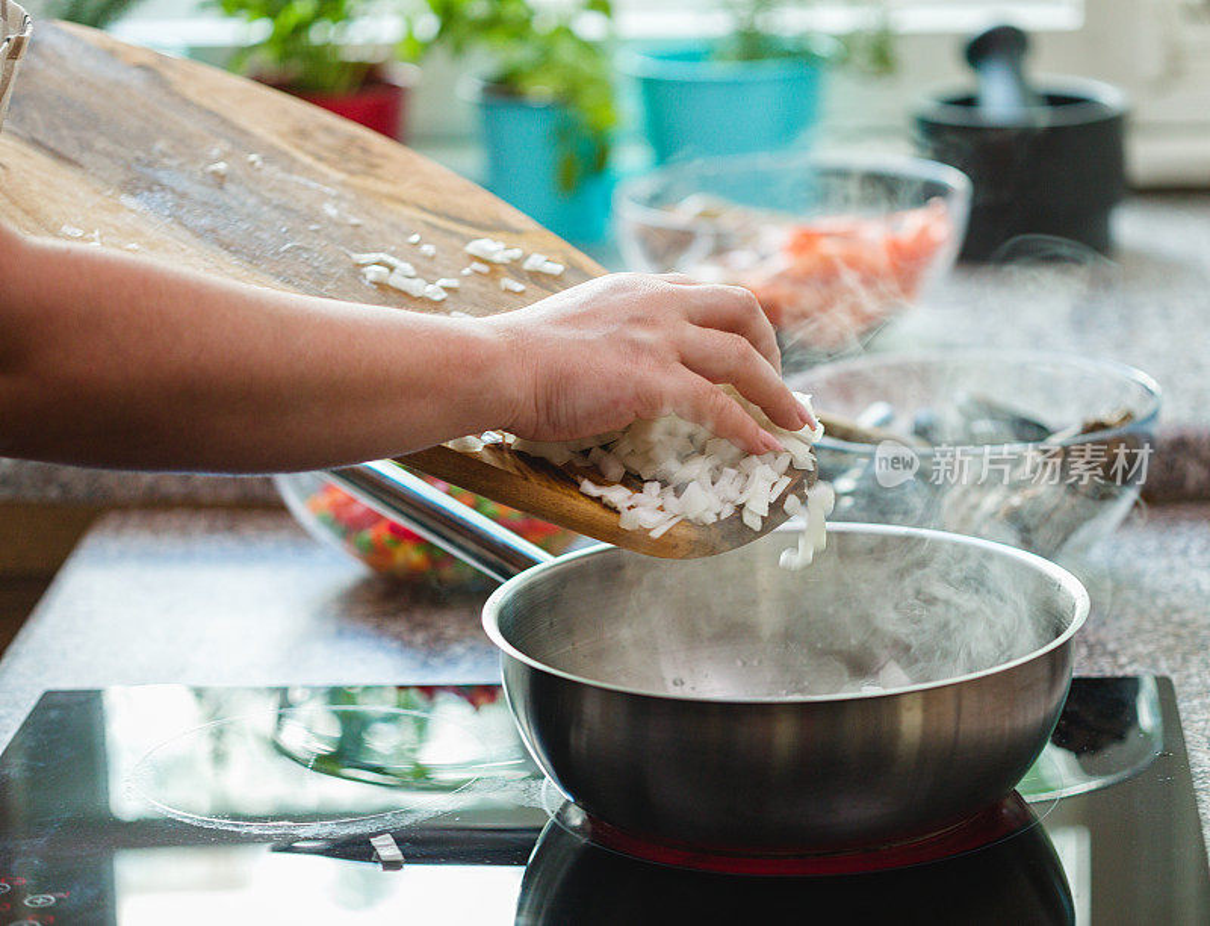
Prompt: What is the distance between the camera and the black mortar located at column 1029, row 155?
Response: 169 centimeters.

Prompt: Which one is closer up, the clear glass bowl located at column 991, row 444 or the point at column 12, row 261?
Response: The point at column 12, row 261.

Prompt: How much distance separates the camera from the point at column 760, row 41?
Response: 182 centimeters.

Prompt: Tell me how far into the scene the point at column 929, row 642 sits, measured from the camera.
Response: 110 centimeters.

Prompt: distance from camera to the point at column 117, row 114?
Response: 114 centimeters.

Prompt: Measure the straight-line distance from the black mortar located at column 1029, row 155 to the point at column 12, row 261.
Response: 100 centimeters.

